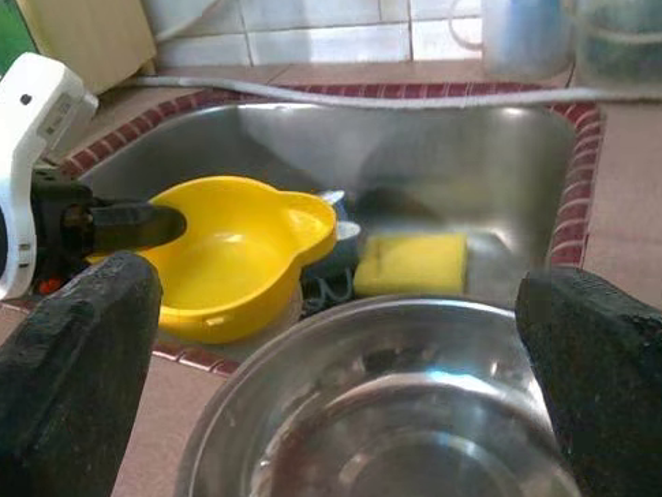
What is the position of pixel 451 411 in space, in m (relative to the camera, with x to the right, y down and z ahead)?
(0.044, 0.061, 0.208)

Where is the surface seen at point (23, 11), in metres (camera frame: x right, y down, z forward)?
(-0.278, -0.215, 0.474)

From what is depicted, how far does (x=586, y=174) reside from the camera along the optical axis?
33.3 cm

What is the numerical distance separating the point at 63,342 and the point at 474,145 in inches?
17.77

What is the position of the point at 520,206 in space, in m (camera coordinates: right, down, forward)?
(0.159, -0.035, 0.476)

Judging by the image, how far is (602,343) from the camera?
0.255ft

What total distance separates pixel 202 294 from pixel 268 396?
140 millimetres

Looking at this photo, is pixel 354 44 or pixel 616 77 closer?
pixel 616 77

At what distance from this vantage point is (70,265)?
0.269 meters

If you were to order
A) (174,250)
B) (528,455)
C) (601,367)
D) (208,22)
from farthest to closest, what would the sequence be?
(208,22)
(174,250)
(528,455)
(601,367)

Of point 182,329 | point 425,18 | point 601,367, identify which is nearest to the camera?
point 601,367

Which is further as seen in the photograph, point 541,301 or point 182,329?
point 182,329

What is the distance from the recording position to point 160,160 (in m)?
0.556

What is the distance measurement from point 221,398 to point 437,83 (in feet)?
1.255

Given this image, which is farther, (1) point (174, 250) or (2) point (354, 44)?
(2) point (354, 44)

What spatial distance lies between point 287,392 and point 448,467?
0.063m

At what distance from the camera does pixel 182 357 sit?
0.253 m

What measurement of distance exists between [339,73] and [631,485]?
0.532m

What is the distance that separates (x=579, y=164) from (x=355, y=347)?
0.213 m

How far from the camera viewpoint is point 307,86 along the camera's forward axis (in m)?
0.543

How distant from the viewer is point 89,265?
0.281 metres

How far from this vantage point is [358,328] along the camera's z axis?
0.216m

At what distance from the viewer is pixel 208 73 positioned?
631 mm
